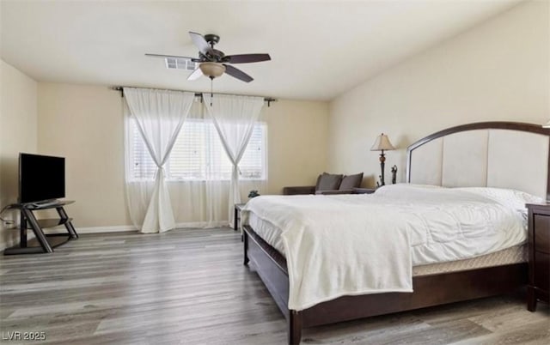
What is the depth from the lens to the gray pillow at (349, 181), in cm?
445.7
